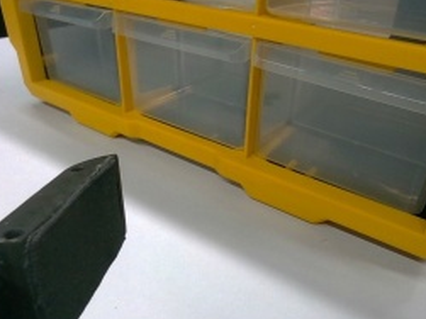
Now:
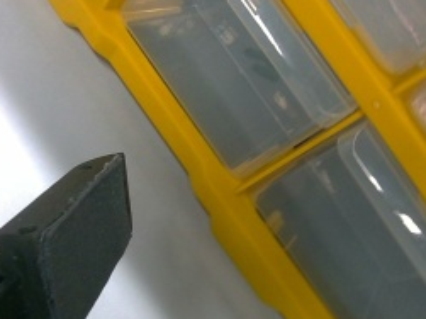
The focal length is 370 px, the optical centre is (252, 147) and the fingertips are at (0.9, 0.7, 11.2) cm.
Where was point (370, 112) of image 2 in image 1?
[254, 33]
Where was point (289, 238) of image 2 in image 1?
[308, 169]
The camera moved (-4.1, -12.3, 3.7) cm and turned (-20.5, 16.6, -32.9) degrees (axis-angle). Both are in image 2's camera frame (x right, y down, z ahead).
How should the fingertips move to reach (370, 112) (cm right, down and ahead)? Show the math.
Match in image 1: (254, 33)
Lens distortion: small
With the camera's turn undone = (254, 33) rotated by (20.5, -16.6, 32.9) degrees = (259, -142)
Parallax in y = -142 - 112 = -254 px
Pixels from centre = -142 - 147 = -289 px
Depth = (focal length × move down - pixels from centre × move ahead) / parallax = (370 × (-12.3) - (-289) × 3.7) / (-254) = (-4551 - (-1069.3)) / (-254) = -3481.7 / (-254) = 13.7 cm
Right of the camera = (x - centre x) × depth / focal length = (370 - 252) × 13.7 / 370 = 4.4 cm
Down from the camera = (y - centre y) × depth / focal length = (112 - 147) × 13.7 / 370 = -1.3 cm
Offset = (right, down, depth) - fingertips = (4.4, -1.3, 13.7) - (0.9, 0.7, 11.2) = (3.5, -2.0, 2.5) cm
Between the fingers? no
